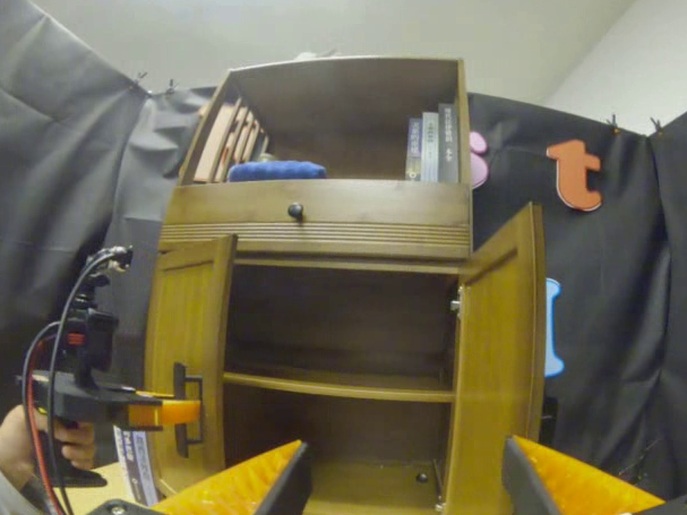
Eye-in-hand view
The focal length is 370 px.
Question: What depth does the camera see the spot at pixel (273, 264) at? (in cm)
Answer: 53.1 centimetres

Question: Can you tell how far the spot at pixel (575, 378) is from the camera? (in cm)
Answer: 69.5 centimetres

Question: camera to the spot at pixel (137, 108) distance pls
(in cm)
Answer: 94.7 centimetres

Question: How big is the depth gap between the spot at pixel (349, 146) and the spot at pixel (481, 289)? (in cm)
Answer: 61.9 centimetres

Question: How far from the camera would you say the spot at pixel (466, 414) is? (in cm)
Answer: 36.6 centimetres

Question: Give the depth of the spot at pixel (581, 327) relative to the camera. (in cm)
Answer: 72.5 centimetres

